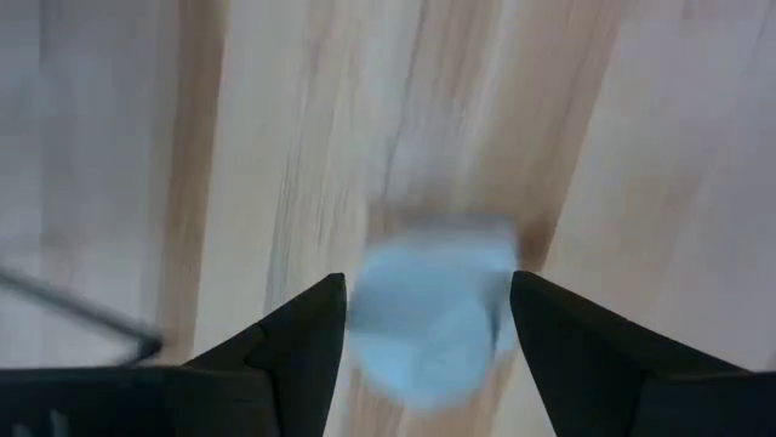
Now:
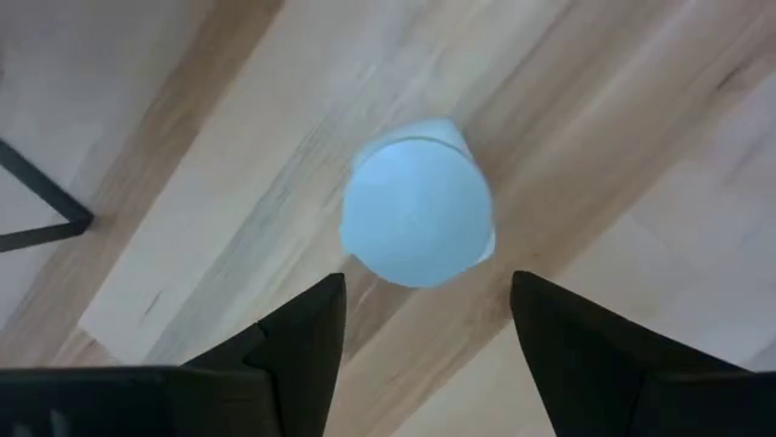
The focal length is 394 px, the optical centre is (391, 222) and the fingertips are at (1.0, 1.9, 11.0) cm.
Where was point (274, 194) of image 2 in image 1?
[278, 258]
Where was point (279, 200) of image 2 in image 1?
[284, 260]
